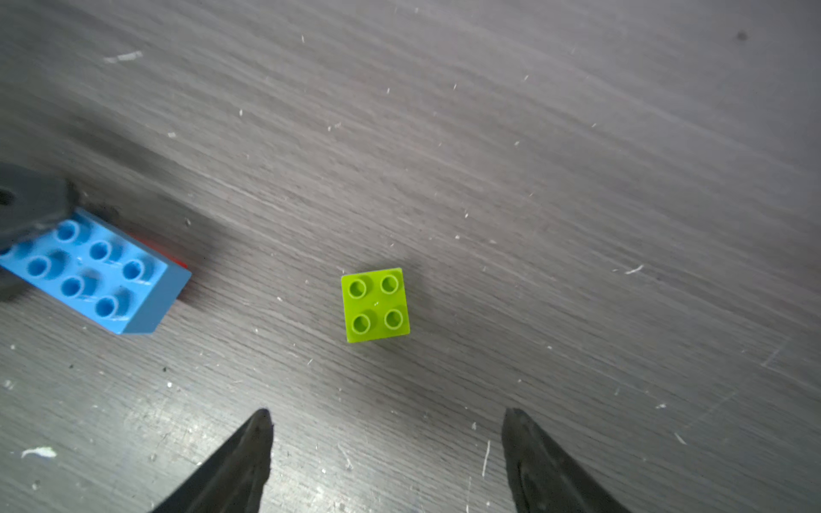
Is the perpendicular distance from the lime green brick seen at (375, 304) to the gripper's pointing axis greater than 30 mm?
Nope

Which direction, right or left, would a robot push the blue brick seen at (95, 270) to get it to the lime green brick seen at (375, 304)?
Right

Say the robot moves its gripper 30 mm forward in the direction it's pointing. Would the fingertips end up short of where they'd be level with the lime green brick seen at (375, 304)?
Yep

